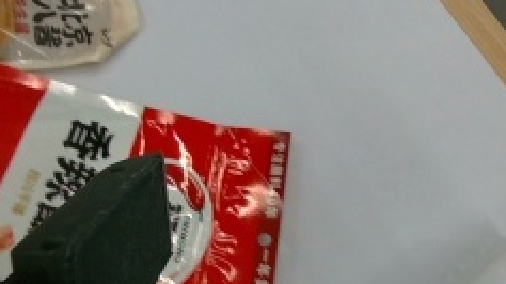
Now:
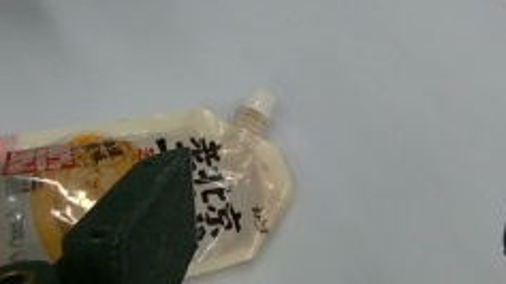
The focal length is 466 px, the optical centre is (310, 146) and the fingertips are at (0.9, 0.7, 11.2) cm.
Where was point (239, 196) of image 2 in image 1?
[93, 21]
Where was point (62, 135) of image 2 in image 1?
out of view
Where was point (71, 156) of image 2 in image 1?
out of view
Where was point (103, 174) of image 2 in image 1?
out of view
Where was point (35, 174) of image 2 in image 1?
out of view
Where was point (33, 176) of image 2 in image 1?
out of view
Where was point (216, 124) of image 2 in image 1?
out of view
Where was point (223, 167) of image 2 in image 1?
[82, 0]
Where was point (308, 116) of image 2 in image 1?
out of view
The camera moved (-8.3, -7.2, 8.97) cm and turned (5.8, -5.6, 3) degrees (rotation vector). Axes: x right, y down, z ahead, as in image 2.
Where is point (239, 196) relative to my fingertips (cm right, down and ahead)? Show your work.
In image 1: (93, 21)
Lens distortion: small
Without the rotation = (93, 21) rotated by (-5.8, 5.6, -3) degrees = (145, 84)
Parallax in y = 84 - 196 = -112 px
Pixels from centre = 84 - 146 = -62 px
Depth = (focal length * move down - pixels from centre * move ahead) / parallax = (466 * (-7.2) - (-62) * 8.97) / (-112) = (-3355.2 - (-556.14)) / (-112) = -2799.06 / (-112) = 25.0 cm
Right of the camera = (x - centre x) * depth / focal length = (239 - 310) * 25.0 / 466 = -3.8 cm
Down from the camera = (y - centre y) * depth / focal length = (196 - 146) * 25.0 / 466 = 2.7 cm
From the fingertips = (right, down, depth) - fingertips = (-3.8, 2.7, 25.0) - (0.9, 0.7, 11.2) = (-4.7, 2.0, 13.8) cm
Is that point where the fingertips would close? no
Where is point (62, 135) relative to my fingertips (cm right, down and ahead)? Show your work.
In image 1: out of view, so can't triangulate
Depth: about 23.8 cm
Right of the camera = (x - centre x) * depth / focal length = (62 - 310) * 23.8 / 466 = -12.7 cm
Down from the camera = (y - centre y) * depth / focal length = (135 - 146) * 23.8 / 466 = -0.6 cm
From the fingertips = (right, down, depth) - fingertips = (-12.7, -0.6, 23.8) - (0.9, 0.7, 11.2) = (-13.6, -1.3, 12.6) cm
Is that point where the fingertips would close? no
